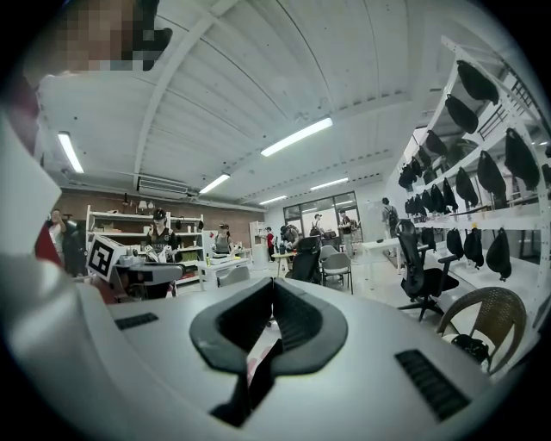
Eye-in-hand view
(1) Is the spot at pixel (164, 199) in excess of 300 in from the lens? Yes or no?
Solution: no
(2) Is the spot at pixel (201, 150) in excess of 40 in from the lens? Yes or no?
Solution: yes
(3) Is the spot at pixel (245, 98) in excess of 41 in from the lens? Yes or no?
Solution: yes
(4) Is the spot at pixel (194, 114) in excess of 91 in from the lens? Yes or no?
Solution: no
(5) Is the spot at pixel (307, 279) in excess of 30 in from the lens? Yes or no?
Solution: yes
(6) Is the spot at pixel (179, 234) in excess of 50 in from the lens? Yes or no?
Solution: yes
